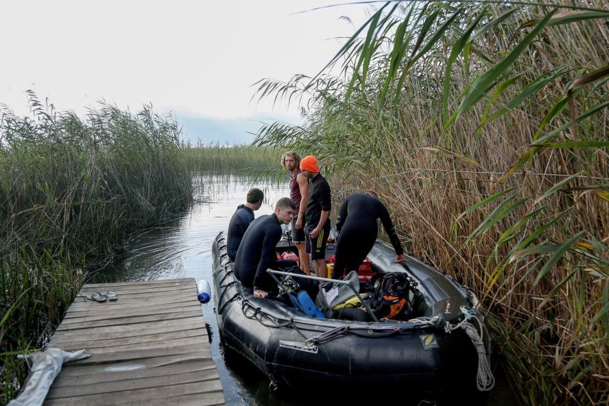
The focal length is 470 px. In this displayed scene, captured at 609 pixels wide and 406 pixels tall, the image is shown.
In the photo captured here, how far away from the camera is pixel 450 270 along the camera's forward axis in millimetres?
4842

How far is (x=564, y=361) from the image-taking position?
10.1 feet

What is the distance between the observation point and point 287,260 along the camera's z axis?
15.9 feet

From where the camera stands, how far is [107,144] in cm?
826

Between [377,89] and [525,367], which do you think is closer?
[525,367]

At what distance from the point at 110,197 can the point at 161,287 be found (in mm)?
3185

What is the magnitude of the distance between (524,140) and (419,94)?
2109 millimetres

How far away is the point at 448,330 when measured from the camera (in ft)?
10.3

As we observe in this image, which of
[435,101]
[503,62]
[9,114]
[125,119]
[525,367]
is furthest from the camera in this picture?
[125,119]

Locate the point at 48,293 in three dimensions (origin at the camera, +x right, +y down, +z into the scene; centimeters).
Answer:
(-226, 80, 416)

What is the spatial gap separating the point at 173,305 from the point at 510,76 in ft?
11.2

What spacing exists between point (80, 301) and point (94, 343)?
1.11 metres

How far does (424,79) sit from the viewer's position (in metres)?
5.14

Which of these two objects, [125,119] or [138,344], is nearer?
[138,344]

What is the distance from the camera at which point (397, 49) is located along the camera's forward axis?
1.89 metres

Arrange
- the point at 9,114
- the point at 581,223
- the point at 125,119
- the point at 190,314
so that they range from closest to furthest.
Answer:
1. the point at 581,223
2. the point at 190,314
3. the point at 9,114
4. the point at 125,119

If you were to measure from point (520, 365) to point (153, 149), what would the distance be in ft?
27.8

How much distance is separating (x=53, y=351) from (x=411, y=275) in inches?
116

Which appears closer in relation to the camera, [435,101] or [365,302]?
[365,302]

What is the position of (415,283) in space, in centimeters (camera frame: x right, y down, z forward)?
(98, 71, 415)

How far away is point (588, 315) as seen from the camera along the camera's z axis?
104 inches

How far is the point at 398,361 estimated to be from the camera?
3.04 meters

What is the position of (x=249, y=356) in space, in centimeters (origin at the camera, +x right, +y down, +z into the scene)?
(-44, 124, 380)
